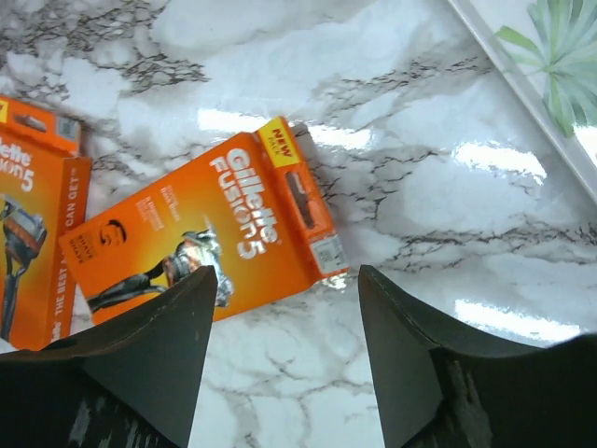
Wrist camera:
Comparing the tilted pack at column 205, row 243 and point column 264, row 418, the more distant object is point column 264, row 418.
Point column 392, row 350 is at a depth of 9.5 cm.
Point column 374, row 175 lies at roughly 21.6 cm from the camera.
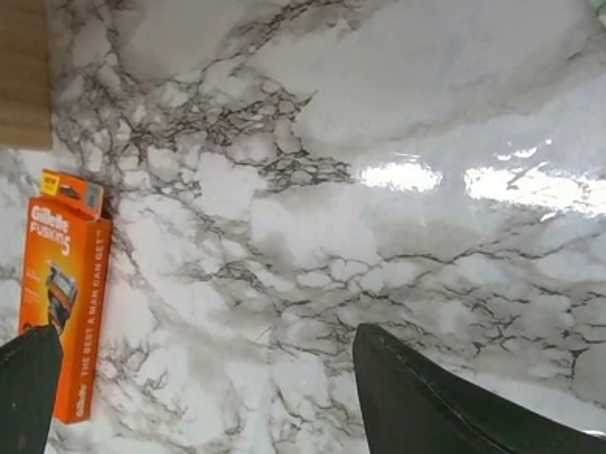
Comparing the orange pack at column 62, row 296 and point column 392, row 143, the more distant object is the orange pack at column 62, row 296.
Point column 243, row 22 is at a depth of 39.1 cm.
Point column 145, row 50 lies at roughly 45.5 cm from the camera.
